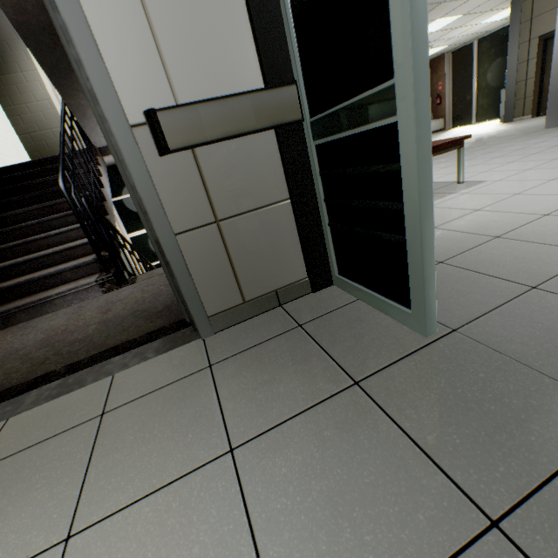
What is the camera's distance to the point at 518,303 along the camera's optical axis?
1.23 metres

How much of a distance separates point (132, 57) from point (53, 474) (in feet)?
5.46

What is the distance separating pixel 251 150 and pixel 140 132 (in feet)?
1.69

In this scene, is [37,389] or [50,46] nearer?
[37,389]

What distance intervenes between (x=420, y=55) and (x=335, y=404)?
1.13 metres

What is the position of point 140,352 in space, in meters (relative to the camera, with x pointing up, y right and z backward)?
(-0.44, -0.82, -1.66)

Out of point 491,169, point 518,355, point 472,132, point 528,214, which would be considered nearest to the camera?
point 518,355

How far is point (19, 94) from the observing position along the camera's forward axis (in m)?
5.47

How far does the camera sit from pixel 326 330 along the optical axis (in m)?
1.41

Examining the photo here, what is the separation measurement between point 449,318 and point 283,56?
4.78ft

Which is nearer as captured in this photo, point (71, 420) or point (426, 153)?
point (426, 153)

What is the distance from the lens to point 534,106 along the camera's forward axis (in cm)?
862

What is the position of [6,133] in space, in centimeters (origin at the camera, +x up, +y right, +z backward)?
(271, -509, -521)

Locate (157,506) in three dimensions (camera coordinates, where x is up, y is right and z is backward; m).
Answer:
(-0.67, -0.36, -0.82)

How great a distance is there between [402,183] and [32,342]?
282 centimetres

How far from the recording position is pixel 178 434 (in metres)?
1.04

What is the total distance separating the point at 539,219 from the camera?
1964mm

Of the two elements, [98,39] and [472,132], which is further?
[472,132]

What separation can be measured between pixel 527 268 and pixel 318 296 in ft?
3.61

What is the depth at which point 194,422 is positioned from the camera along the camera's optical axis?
3.53 ft

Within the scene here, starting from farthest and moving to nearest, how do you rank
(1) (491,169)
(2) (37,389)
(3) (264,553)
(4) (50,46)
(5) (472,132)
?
(5) (472,132)
(1) (491,169)
(4) (50,46)
(2) (37,389)
(3) (264,553)

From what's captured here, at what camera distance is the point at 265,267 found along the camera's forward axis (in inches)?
65.2

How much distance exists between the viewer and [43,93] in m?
5.59
